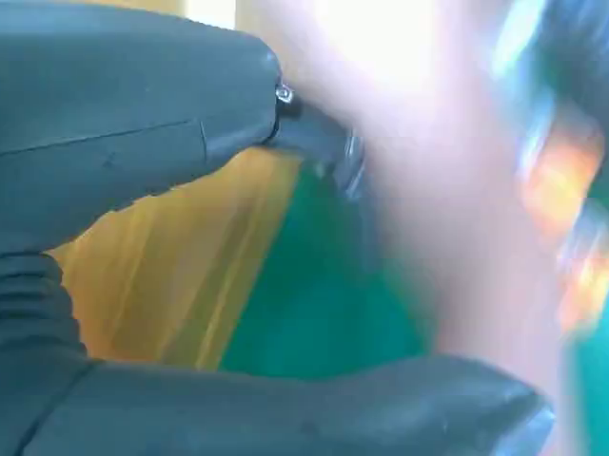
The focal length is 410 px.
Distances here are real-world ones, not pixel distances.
d(the point at (246, 210), the point at (186, 226)) - 4.6 centimeters.
closest to lens, the point at (246, 210) or the point at (140, 244) - The point at (140, 244).
closest between the point at (83, 280) and the point at (177, 230) - The point at (83, 280).
the point at (186, 226) distance from viewpoint - 26.6 centimeters.
the point at (237, 190) depth (from camera) - 29.5 centimeters.
spatial distance the point at (83, 280) to the point at (237, 190) - 11.3 centimeters.
